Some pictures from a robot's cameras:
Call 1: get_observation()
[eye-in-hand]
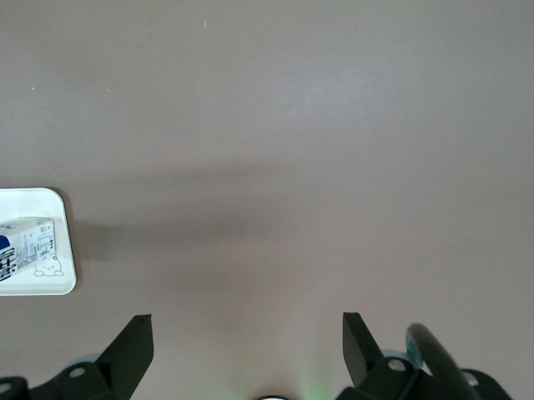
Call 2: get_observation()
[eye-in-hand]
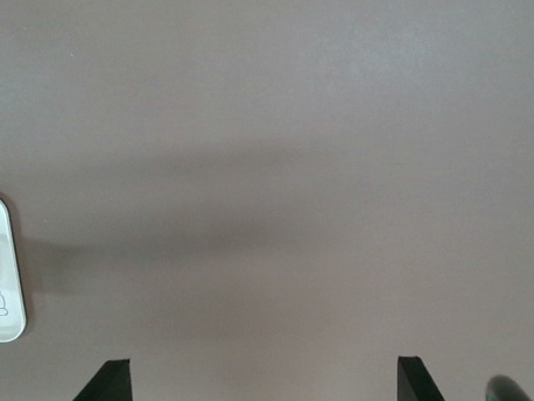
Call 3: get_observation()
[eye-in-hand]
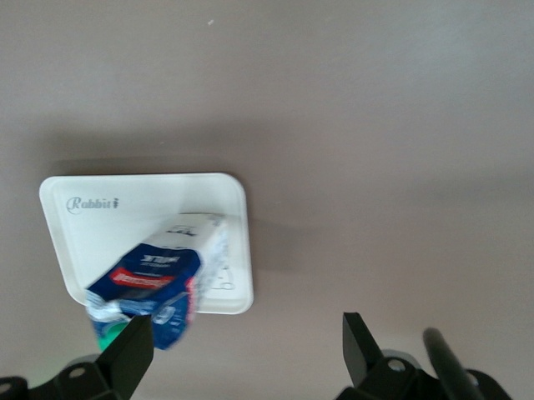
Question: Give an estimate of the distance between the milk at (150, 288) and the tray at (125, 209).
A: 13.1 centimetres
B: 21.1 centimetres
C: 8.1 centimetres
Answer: B

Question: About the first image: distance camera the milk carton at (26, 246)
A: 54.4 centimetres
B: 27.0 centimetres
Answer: A

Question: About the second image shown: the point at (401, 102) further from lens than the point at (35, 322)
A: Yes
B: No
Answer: B

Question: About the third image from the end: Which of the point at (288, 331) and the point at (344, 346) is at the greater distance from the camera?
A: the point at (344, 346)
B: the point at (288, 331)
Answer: B

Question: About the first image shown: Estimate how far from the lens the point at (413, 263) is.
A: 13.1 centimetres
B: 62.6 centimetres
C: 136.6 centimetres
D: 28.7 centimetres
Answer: B

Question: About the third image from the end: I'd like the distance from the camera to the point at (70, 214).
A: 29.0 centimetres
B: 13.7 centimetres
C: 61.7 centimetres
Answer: C

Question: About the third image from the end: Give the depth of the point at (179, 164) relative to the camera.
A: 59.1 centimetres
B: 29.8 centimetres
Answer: A

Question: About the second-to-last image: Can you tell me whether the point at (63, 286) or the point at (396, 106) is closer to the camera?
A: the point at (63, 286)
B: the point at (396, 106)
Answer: B

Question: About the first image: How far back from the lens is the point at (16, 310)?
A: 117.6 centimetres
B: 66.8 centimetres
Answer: B

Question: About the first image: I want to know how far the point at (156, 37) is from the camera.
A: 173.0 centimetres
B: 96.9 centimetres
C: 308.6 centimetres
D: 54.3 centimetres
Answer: D

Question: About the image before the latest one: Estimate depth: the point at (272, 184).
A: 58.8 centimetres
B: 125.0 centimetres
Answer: A

